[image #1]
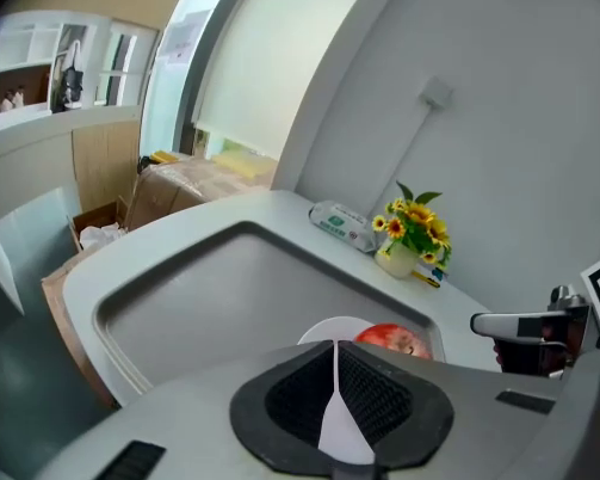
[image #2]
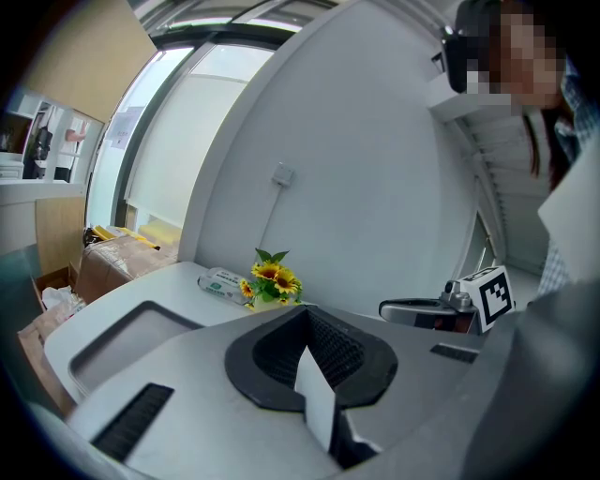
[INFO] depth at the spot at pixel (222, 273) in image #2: 456 millimetres
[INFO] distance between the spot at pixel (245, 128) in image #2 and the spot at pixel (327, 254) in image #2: 732 millimetres
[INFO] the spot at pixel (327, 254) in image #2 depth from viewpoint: 704 millimetres
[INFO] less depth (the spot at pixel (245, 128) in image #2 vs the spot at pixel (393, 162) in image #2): the spot at pixel (245, 128) in image #2
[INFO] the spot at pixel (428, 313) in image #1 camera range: 302 millimetres
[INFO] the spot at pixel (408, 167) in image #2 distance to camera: 710 millimetres
